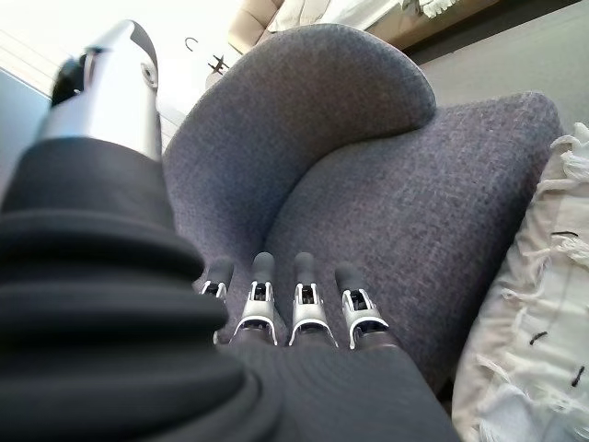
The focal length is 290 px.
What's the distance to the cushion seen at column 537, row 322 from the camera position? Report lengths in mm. It's about 325mm away.
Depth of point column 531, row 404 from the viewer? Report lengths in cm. Estimated at 29.3cm.
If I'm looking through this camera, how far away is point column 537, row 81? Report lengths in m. Around 0.879m.
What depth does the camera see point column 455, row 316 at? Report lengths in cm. That's 41.6cm.
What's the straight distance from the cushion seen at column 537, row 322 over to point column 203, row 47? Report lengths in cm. About 214.1cm.
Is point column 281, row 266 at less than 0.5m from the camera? Nope
